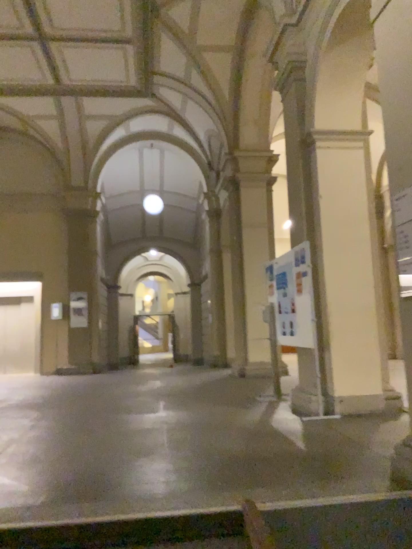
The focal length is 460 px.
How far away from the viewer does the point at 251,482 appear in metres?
2.90

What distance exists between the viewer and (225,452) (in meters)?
3.62

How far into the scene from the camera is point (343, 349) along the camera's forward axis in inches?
194

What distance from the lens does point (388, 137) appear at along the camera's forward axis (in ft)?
10.1

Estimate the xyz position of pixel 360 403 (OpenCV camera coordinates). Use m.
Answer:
(1.66, 1.43, 4.88)

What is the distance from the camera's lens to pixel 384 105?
3045 millimetres

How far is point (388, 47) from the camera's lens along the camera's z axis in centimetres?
296

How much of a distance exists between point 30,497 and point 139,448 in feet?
3.70

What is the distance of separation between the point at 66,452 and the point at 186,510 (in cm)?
164

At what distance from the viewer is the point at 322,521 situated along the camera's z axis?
235 centimetres

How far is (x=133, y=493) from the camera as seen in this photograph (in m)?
2.83

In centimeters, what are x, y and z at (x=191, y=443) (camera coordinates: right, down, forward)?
(-12, 150, 392)

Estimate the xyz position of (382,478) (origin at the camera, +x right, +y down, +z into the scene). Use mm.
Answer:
(1114, 1322, 2889)

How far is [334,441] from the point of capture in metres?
3.80
